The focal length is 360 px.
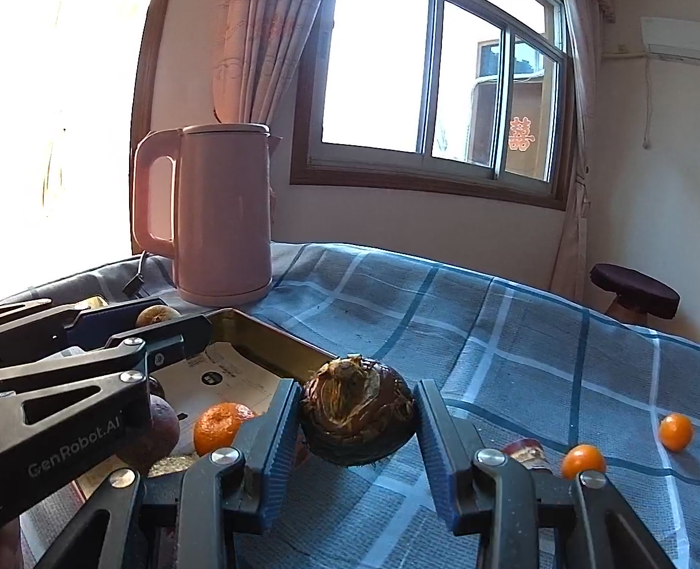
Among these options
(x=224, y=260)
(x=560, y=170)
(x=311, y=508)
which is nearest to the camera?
(x=311, y=508)

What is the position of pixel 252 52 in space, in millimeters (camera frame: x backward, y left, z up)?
(-853, 288, 688)

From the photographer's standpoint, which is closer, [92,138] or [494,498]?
[494,498]

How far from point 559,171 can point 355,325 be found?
2155 millimetres

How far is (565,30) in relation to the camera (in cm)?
155.4

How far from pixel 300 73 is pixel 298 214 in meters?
0.503

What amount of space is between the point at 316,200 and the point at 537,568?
4.094 feet

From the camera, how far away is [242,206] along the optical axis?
0.416m

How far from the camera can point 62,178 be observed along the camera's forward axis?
84.5 centimetres

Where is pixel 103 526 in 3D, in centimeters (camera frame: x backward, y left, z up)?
(-4.8, 5.3, -5.1)

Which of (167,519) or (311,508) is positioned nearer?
(167,519)

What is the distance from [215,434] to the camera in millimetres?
182

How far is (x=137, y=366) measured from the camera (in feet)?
0.332

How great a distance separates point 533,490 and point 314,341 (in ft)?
1.028

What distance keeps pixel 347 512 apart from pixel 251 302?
31.7 centimetres

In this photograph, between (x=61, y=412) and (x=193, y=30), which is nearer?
(x=61, y=412)

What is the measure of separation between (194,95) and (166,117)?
0.110 meters

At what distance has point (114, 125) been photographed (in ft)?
2.862

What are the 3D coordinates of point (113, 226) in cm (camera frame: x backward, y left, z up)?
(-98.2, 79.3, 20.0)

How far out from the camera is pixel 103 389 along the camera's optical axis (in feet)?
0.252

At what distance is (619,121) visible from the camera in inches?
67.62

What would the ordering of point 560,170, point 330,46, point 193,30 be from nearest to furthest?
point 193,30 < point 330,46 < point 560,170

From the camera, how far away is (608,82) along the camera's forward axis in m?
1.693
